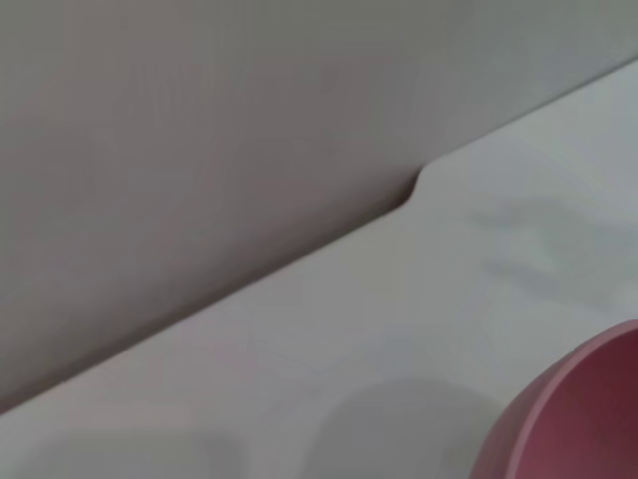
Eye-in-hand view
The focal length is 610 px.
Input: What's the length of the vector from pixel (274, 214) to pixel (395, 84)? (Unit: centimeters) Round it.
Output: 11 centimeters
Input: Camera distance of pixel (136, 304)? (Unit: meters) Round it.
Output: 0.37 meters
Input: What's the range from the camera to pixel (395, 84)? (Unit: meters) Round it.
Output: 0.39 meters
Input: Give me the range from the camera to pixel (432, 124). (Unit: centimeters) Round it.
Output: 45 centimeters
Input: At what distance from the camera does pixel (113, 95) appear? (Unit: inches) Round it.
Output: 10 inches
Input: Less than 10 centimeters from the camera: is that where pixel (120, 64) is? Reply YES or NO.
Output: NO
